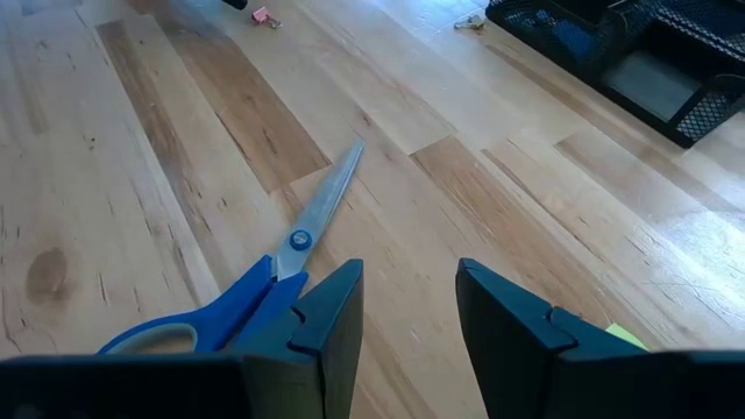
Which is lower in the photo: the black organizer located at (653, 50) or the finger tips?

the finger tips

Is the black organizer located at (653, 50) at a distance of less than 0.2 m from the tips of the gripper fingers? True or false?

false

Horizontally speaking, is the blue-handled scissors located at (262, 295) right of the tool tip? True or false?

false

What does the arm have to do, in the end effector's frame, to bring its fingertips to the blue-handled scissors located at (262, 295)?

left 0.065 m, down 0.043 m, forward 0.055 m

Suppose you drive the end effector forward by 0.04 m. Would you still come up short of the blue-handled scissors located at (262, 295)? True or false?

true

